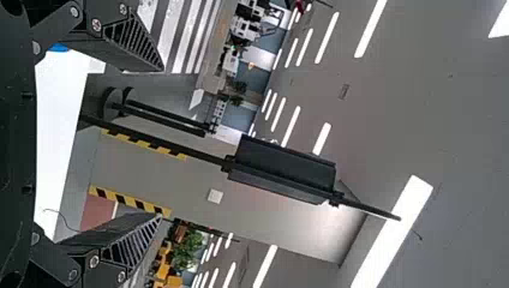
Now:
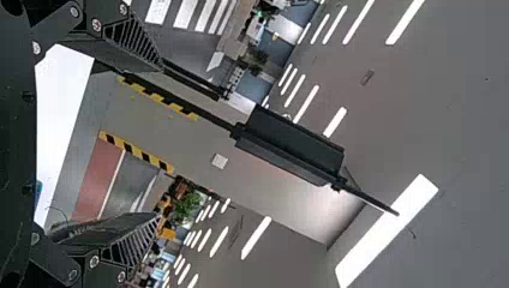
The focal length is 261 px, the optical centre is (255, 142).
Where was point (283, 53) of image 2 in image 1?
[261, 80]
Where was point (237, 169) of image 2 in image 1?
[233, 202]
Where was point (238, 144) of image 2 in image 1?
[230, 176]
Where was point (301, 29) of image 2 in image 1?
[274, 55]
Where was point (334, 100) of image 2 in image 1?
[317, 117]
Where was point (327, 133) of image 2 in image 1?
[316, 151]
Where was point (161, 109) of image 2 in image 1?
[149, 155]
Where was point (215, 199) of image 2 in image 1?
[217, 236]
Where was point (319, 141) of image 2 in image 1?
[310, 159]
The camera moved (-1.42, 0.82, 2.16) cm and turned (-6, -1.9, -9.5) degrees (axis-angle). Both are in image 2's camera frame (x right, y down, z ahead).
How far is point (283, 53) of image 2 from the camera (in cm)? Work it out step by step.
Match in image 1: (261, 80)
Lens distortion: small
Without the rotation = (261, 80) rotated by (6, 1.9, 9.5) degrees = (283, 53)
Shift in x = 283 - 283 = 0 px, too small to triangulate
Depth by eye ≈ 1079.2 cm
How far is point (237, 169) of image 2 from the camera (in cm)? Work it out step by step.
Match in image 1: (233, 202)
Lens distortion: small
Without the rotation = (233, 202) rotated by (6, 1.9, 9.5) degrees = (235, 170)
Shift in x = 235 - 237 = -2 px, too small to triangulate
Depth by eye ≈ 249.7 cm
